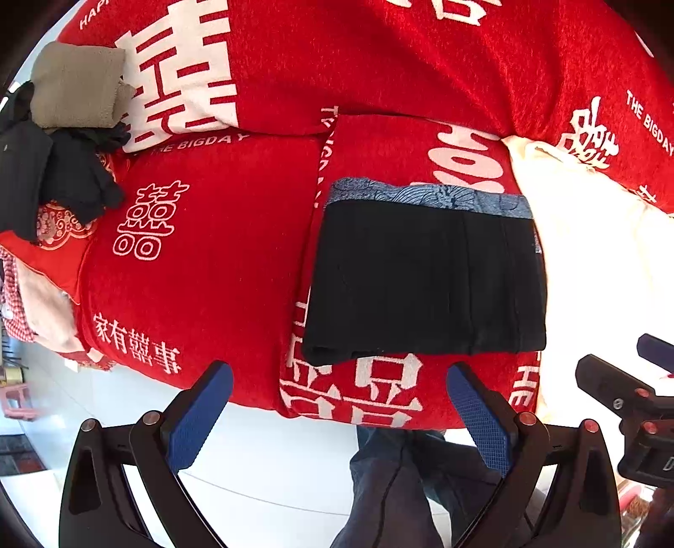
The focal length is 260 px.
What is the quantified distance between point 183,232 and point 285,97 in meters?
0.31

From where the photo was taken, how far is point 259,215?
0.38 meters

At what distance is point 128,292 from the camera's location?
1.176 feet

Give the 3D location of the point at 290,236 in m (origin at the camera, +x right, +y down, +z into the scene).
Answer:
(-0.071, -0.071, 0.376)

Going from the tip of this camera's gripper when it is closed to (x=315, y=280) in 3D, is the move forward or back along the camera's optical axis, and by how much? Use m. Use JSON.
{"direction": "forward", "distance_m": 0.150}

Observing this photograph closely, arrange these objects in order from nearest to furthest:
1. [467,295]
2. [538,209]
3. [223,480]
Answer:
1. [467,295]
2. [538,209]
3. [223,480]

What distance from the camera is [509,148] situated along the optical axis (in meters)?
0.35

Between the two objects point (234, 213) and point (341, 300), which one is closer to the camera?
point (341, 300)

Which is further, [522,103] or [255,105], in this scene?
[255,105]

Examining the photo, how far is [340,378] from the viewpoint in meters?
0.32

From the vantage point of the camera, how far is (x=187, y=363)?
0.35 m

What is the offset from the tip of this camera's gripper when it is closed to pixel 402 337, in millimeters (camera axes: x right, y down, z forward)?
(66, 18, 120)

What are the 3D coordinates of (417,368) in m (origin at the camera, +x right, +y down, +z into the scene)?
(0.100, 0.106, 0.301)

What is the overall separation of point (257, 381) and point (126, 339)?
0.28 meters

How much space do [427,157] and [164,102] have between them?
538 millimetres

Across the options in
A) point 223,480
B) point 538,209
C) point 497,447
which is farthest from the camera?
point 223,480

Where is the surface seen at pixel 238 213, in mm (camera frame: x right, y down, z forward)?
(-160, -113, 384)

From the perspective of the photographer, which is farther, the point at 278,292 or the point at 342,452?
the point at 342,452

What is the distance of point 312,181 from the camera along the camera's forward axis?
1.351 feet

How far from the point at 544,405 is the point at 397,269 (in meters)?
0.32

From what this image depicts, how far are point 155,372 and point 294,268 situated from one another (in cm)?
33.1

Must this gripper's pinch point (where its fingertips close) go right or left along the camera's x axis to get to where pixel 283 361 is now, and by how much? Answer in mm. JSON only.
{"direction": "left", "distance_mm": 74}

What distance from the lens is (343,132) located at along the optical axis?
41.8cm

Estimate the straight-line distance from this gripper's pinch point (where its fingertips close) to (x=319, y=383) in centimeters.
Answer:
22.3

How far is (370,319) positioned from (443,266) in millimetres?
96

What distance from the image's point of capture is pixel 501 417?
6.7 centimetres

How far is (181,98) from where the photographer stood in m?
0.34
